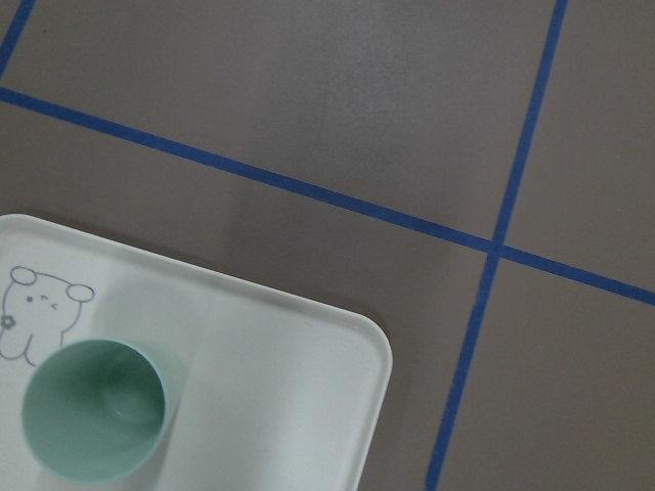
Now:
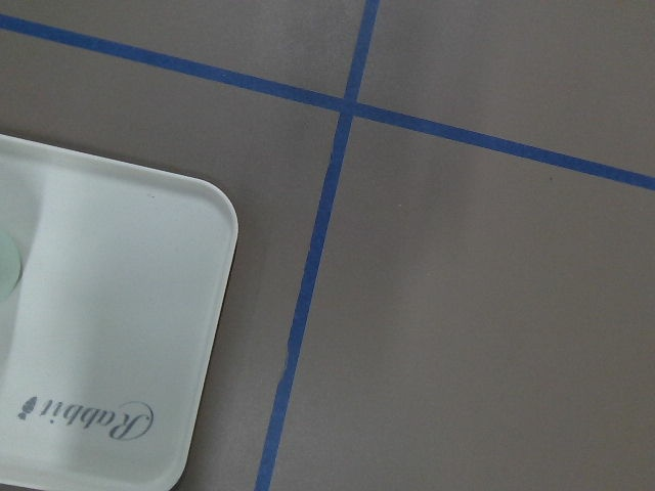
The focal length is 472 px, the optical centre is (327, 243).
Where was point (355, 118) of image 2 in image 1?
[502, 260]
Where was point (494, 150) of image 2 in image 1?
[630, 299]
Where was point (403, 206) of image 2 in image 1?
[543, 348]
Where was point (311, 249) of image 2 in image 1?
[455, 385]
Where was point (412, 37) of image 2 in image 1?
[556, 186]
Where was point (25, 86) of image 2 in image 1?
[198, 212]
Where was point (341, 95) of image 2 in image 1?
[489, 237]
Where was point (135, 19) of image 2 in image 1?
[303, 155]
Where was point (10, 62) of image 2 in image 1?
[187, 189]
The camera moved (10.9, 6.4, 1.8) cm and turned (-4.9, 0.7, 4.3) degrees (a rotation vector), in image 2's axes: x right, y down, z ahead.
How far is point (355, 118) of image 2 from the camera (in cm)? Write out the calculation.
Same point in image 1: (502, 260)
Lens distortion: small
Without the rotation = (502, 260) rotated by (4.9, -0.7, -4.3) degrees = (495, 207)
Disparity in x = 495 - 355 = 140 px
Pixels from centre = 495 - 327 = 168 px
Depth = (focal length * move right - pixels from centre * move ahead) / disparity = (472 * 10.9 - 168 * 1.8) / 140 = (5144.8 - 302.4) / 140 = 4842.4 / 140 = 34.6 cm
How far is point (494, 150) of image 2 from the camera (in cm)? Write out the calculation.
Same point in image 1: (630, 299)
Lens distortion: small
Without the rotation = (630, 299) rotated by (4.9, -0.7, -4.3) degrees = (622, 236)
Disparity in x = 622 - 494 = 128 px
Pixels from centre = 622 - 327 = 295 px
Depth = (focal length * move right - pixels from centre * move ahead) / disparity = (472 * 10.9 - 295 * 1.8) / 128 = (5144.8 - 531) / 128 = 4613.8 / 128 = 36.0 cm
